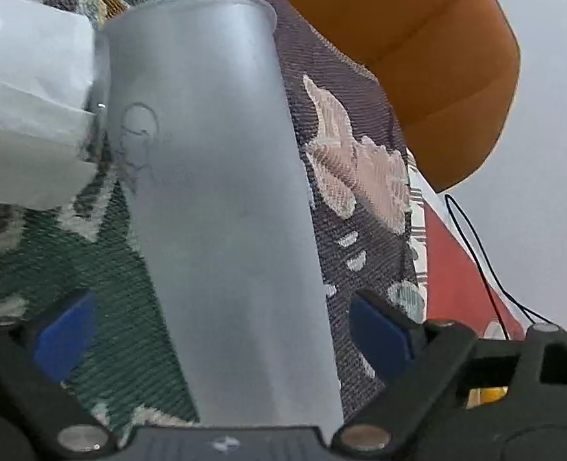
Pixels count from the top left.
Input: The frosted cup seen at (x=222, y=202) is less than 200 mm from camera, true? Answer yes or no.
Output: yes
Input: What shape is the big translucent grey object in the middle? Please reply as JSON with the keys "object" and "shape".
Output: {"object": "translucent grey cup", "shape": "tapered cylinder"}
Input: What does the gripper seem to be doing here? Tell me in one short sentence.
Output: It seems to be reaching for a cup lying on the cloth.
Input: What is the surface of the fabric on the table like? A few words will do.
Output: woven, with pale printed motifs
